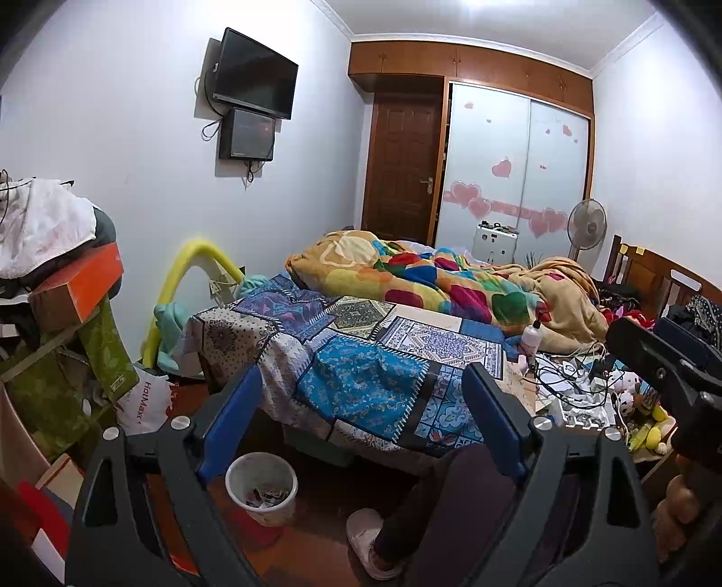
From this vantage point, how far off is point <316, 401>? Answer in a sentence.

From the lens, point <316, 401> is about 2 feet away.

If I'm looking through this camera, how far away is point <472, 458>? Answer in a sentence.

As far as I can tell, point <472, 458> is 1 foot from the camera.

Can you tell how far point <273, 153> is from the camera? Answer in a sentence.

Point <273, 153> sits 5 feet from the camera.

